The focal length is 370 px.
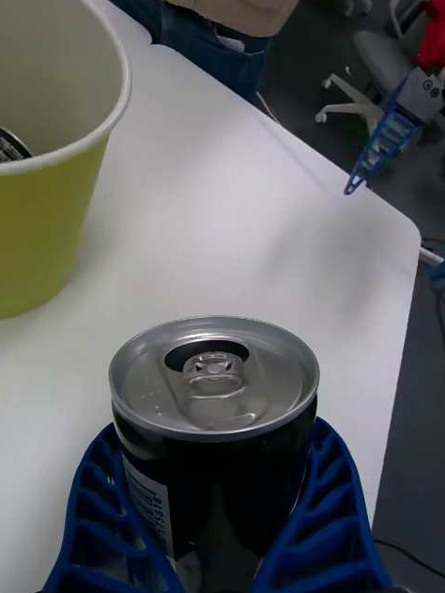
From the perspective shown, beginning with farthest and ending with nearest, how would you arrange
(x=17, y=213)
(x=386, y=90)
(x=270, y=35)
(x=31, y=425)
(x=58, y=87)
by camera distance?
(x=386, y=90) → (x=270, y=35) → (x=31, y=425) → (x=58, y=87) → (x=17, y=213)

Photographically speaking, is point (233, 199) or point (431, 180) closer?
point (233, 199)

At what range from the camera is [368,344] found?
521mm

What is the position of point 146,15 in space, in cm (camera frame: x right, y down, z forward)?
(-13.3, -49.4, 64.5)

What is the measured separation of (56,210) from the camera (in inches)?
9.46

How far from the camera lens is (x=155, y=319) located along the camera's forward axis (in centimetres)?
41.6

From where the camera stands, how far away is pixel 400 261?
0.63 metres

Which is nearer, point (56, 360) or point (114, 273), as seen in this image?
point (56, 360)

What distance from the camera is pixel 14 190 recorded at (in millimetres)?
196

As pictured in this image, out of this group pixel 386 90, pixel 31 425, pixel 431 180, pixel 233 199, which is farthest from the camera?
pixel 431 180

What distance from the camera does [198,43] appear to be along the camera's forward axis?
64.3 centimetres

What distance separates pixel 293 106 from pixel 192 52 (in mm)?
1705

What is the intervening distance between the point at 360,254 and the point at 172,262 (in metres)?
0.32

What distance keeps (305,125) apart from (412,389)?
1.52 m

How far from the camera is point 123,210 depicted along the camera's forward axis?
0.47m

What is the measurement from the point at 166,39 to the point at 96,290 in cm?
51.6

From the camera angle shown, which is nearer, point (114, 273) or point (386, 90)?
point (114, 273)

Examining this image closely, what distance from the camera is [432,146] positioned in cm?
273.6

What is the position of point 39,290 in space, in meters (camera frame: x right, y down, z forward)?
(-0.169, -0.005, 0.339)

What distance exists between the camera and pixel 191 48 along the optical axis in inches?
25.65

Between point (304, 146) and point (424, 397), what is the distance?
1.41 meters

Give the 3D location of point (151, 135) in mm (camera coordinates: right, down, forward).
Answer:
(-104, -237, 543)

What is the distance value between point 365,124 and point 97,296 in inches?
95.00
